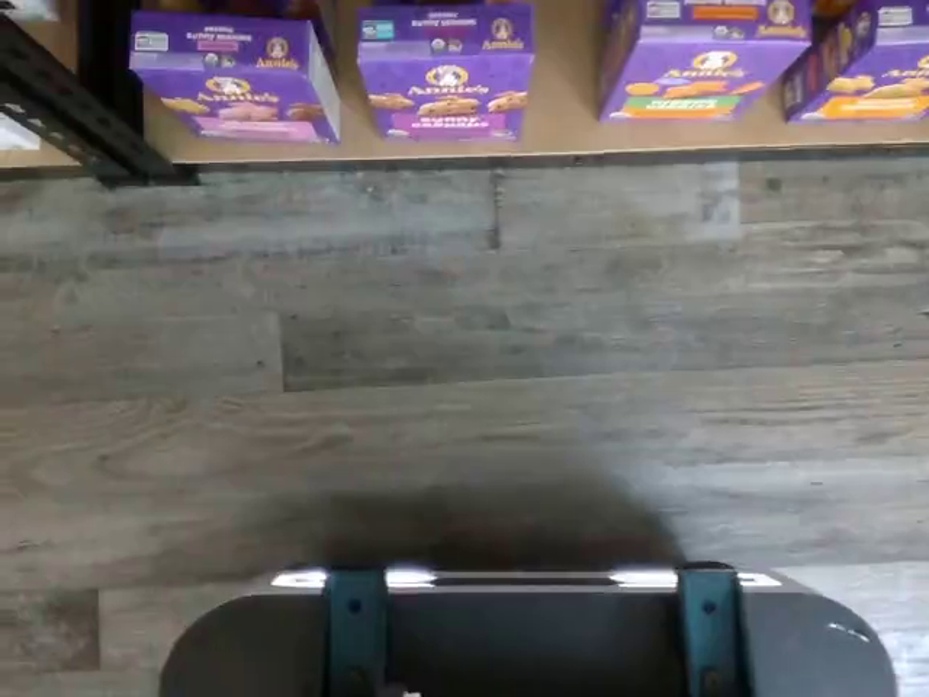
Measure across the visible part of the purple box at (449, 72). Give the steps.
Actual size ~ 13.6 cm
Endpoints: (362, 72), (530, 72)
Size in the image = 530 - 362 = 168 px
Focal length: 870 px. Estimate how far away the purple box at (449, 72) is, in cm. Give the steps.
Distance from the camera = focal length * actual size / size in the image = 870 * 13.6 / 168 = 70.4 cm
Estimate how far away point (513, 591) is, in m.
0.596
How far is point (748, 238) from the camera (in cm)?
95.1
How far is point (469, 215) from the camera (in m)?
0.948
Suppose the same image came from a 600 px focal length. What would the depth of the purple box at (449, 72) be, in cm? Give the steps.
Distance from the camera = focal length * actual size / size in the image = 600 * 13.6 / 168 = 48.6 cm
